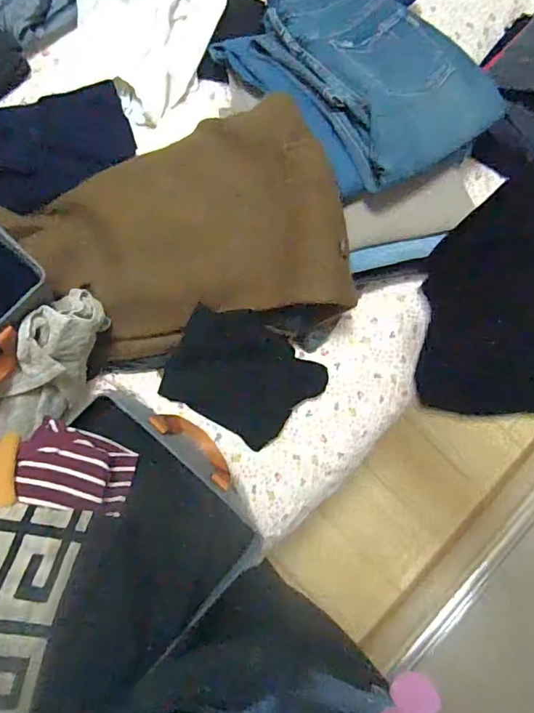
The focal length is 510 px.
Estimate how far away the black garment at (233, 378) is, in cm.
80.7
